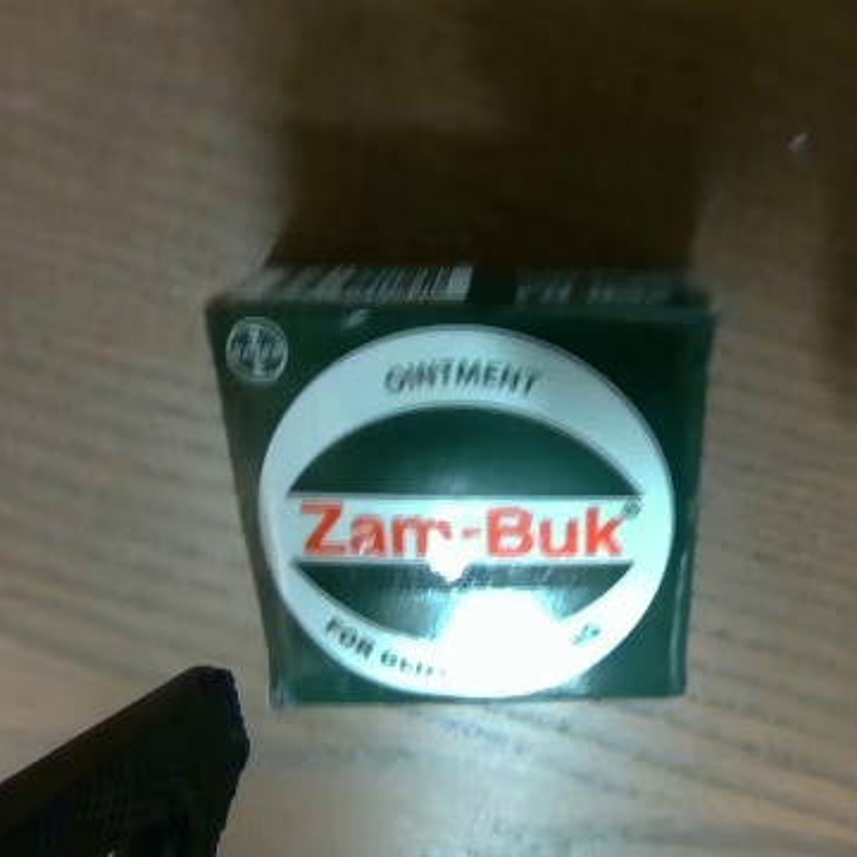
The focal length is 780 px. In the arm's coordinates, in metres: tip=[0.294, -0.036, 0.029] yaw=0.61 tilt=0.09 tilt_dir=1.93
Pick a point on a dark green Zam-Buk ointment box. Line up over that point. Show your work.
Dark green Zam-Buk ointment box: at (460, 486)
Where the gripper would land: (525, 649)
Gap right in the picture ≈ -0.009 m
Gap up in the picture ≈ 0.024 m
Picture right, in the arm's axes = (cos(yaw), sin(yaw)) = (cos(0.61), sin(0.61)) = (0.820, 0.573)
Picture up, in the arm's axes = (-sin(yaw), cos(yaw)) = (-0.573, 0.820)
Move = gap right × picture right + gap up × picture up = -0.009 × (0.820, 0.573) + 0.024 × (-0.573, 0.820) = (-0.021, 0.015) m
Goal = tip + move = (0.294, -0.036) + (-0.021, 0.015) = (0.273, -0.021) m
Length of the move = √((-0.021)² + 0.015²) = 0.026 m
Lined up before moving (within 0.02 m)? 0.026 ≥ 0.02, so no
